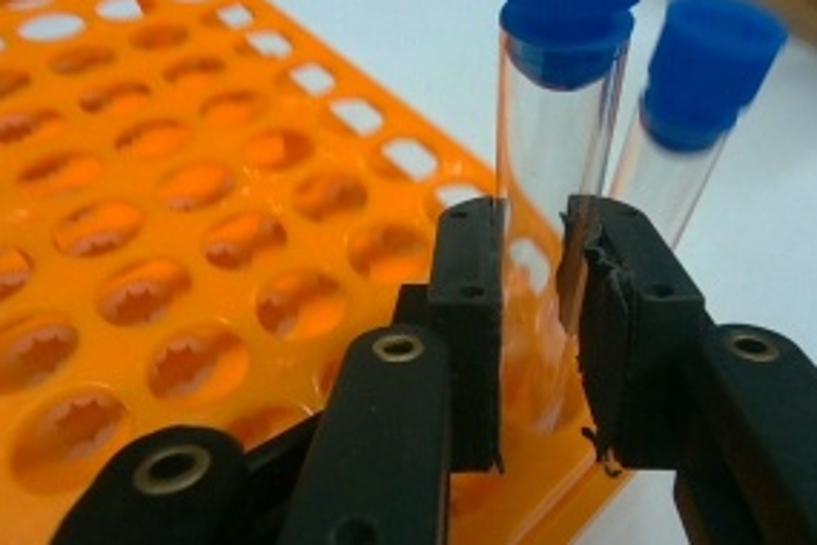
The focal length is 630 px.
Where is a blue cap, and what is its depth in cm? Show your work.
Location: (720, 35)
Edge pixels: (655, 57), (759, 91)
Size in pixels = sqrt((759 - 655)^2 + (91 - 57)^2) = 109 px
True size ≈ 1.3 cm
Depth = focal length * true size / size in pixels = 630 * 1.3 / 109 = 7.5 cm
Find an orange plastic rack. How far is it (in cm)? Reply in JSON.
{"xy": [159, 190], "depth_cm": 14.5}
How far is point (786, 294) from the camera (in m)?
0.208
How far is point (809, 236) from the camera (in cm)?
22.9
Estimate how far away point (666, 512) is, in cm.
15.4
